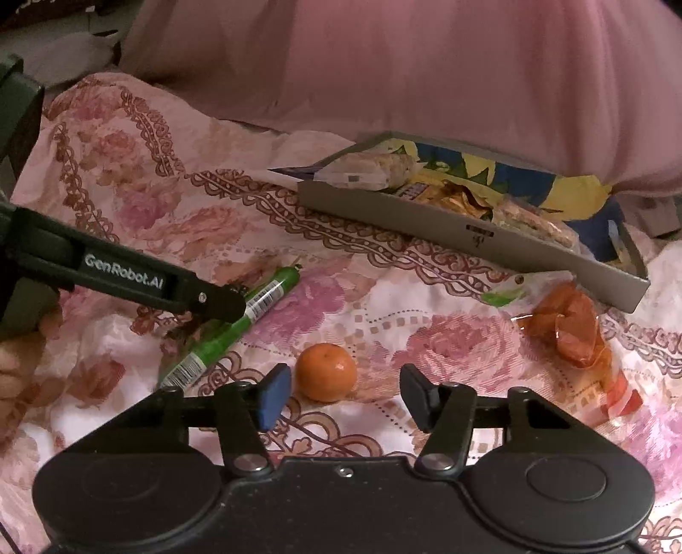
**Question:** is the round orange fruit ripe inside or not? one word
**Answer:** Unknown

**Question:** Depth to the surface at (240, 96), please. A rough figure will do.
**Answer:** 684 mm

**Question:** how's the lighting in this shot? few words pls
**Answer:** Dim and fairly soft

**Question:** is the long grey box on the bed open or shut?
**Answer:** The grey box is open, with packets visible inside.

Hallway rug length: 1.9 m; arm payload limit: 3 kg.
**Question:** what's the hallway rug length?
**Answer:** The hallway rug is 1.9 m long.

